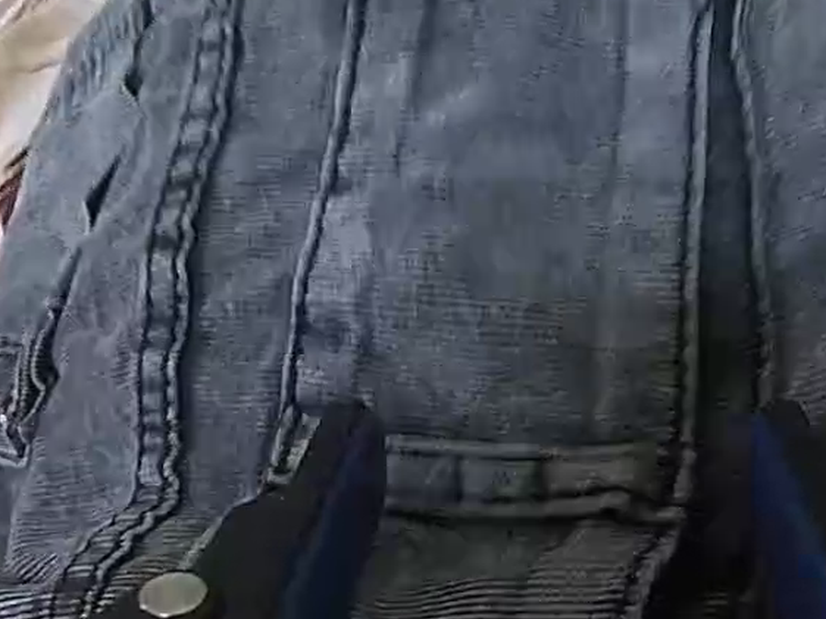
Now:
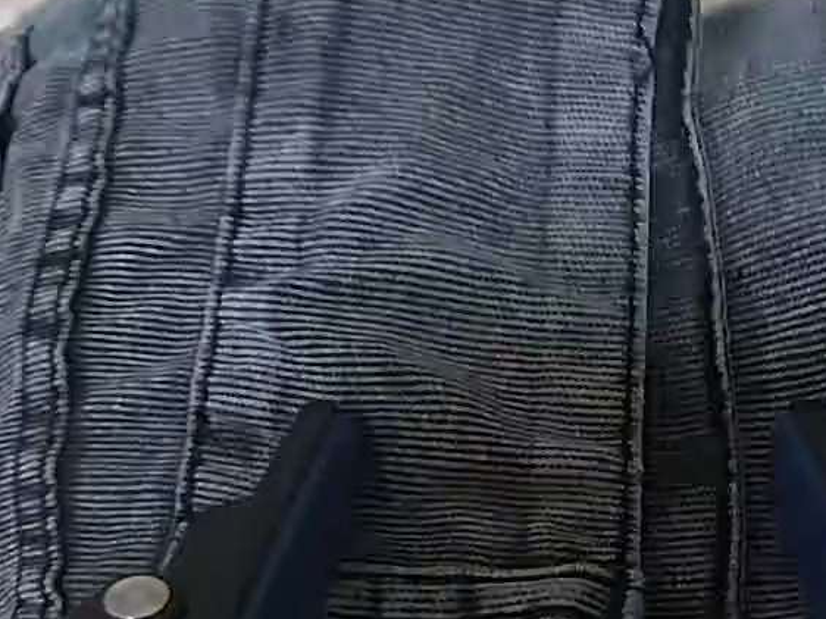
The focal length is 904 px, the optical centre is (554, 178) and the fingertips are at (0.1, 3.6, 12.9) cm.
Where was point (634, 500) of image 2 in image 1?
[687, 383]
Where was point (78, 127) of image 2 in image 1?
[200, 69]
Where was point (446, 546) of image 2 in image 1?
[520, 425]
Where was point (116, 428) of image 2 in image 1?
[230, 326]
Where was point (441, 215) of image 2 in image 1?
[523, 134]
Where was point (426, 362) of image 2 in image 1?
[503, 260]
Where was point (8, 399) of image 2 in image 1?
[132, 306]
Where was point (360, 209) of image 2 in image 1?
[452, 128]
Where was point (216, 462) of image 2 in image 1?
[313, 351]
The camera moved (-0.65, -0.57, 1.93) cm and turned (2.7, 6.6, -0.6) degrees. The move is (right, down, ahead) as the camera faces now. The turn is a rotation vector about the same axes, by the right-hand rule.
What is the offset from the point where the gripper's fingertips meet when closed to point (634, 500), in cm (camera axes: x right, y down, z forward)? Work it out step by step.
Match in image 1: (687, 383)
Lens distortion: too large to triangulate
Depth by eye ≈ 11.3 cm
Right of the camera ≈ 1.0 cm
Down from the camera ≈ 4.2 cm
From the fingertips = (right, down, depth) - fingertips = (1.0, 4.2, 11.3) - (0.1, 3.6, 12.9) = (0.9, 0.6, -1.6) cm
Between the fingers? yes
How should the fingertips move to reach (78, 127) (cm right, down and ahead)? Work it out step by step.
Match in image 1: (200, 69)
Lens distortion: too large to triangulate
Depth by eye ≈ 15.3 cm
Right of the camera ≈ -9.0 cm
Down from the camera ≈ -1.0 cm
From the fingertips = (right, down, depth) - fingertips = (-9.0, -1.0, 15.3) - (0.1, 3.6, 12.9) = (-9.1, -4.6, 2.4) cm
Between the fingers? no
